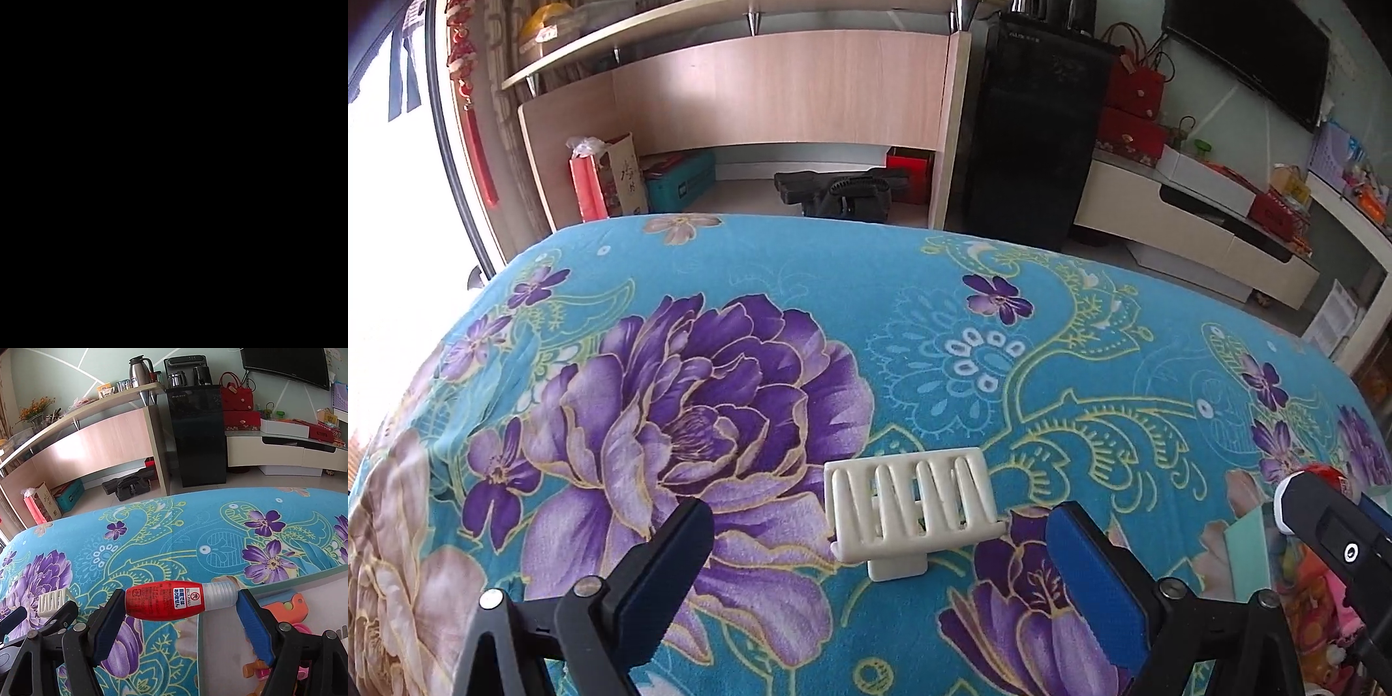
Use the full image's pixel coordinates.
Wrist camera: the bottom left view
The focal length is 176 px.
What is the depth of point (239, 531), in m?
0.249
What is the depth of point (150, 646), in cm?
16.4
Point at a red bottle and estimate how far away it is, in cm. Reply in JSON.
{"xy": [170, 602], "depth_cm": 10.6}
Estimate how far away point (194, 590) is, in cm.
11.0
